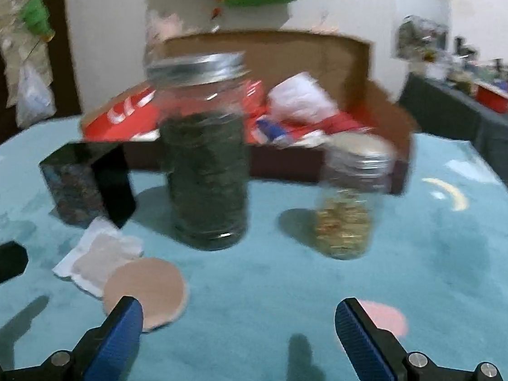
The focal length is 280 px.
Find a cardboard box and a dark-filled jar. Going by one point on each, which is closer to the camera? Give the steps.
Cardboard box: pixel (338, 62), depth ~ 37.8 cm
Dark-filled jar: pixel (200, 90), depth ~ 12.8 cm
Comparison: 12.8 < 37.8
Closer: dark-filled jar
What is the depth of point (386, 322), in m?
0.140
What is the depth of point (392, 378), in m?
0.061
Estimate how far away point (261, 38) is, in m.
0.384
